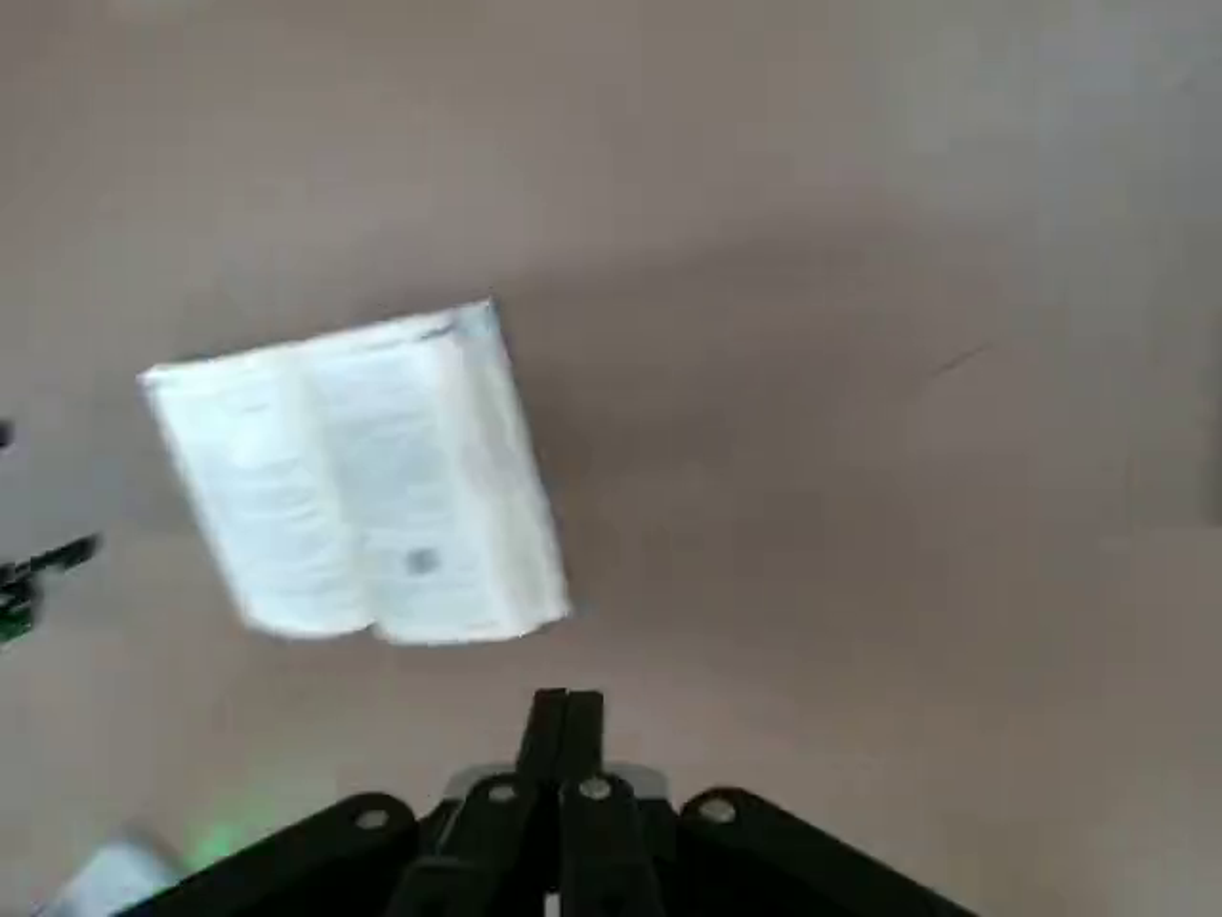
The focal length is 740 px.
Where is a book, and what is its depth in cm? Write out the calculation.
Location: (358, 472)
Edges: (324, 336), (384, 638)
Size in pixels = √((384 − 324)² + (638 − 336)²) = 308 px
True size ≈ 24.5 cm
Distance from the camera = focal length × true size ÷ size in pixels = 740 × 24.5 ÷ 308 = 58.9 cm
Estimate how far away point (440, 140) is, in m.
0.466
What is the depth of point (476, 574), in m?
0.532
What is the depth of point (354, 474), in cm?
55.5
